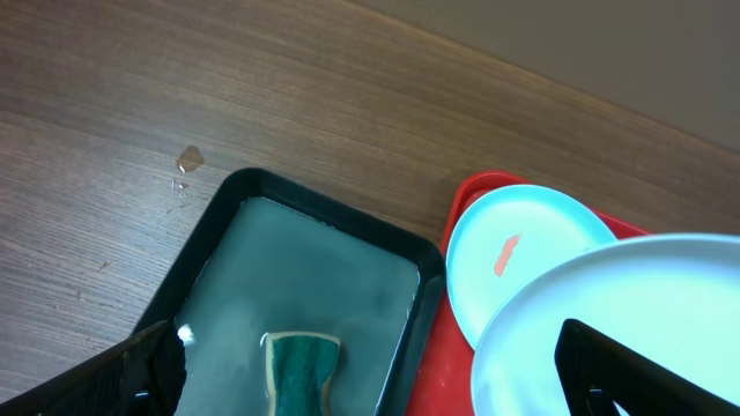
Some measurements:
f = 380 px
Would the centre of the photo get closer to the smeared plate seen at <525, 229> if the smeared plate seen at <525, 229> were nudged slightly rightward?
no
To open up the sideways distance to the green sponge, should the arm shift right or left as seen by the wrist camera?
right
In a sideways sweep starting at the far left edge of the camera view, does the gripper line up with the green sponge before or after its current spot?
before
